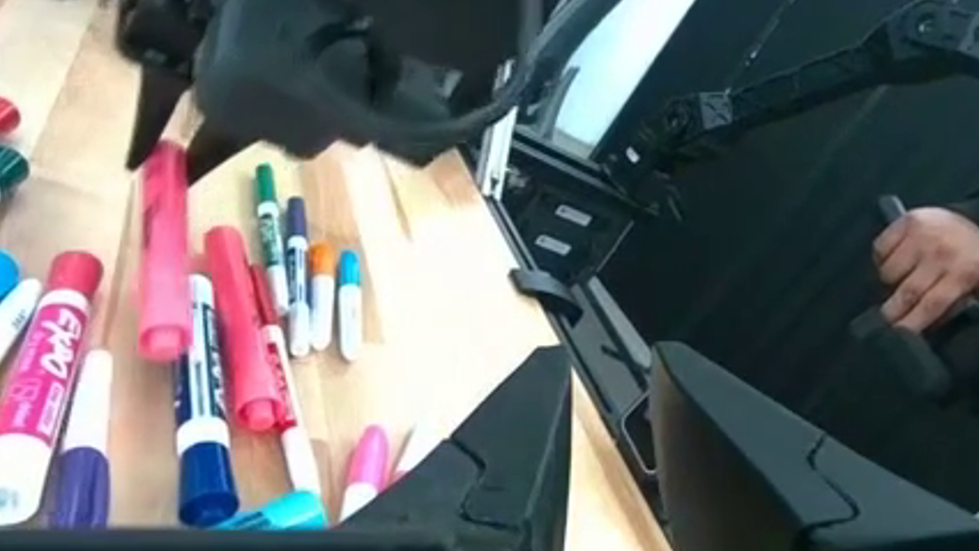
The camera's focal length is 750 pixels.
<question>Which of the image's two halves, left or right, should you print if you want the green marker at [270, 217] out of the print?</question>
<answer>Right.</answer>
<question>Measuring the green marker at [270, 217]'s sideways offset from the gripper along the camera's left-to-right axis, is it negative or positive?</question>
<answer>Negative.</answer>
